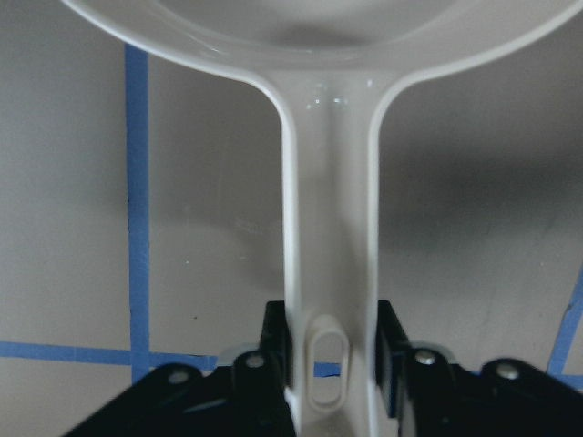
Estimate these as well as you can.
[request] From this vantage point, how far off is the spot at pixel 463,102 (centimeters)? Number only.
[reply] 20.1
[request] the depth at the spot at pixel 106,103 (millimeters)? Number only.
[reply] 193
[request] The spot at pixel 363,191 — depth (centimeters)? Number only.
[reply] 14.2
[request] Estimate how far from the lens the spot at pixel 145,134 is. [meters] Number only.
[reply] 0.198
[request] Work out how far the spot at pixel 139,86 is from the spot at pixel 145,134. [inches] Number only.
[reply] 0.8
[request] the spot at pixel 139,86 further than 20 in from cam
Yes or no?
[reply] No.
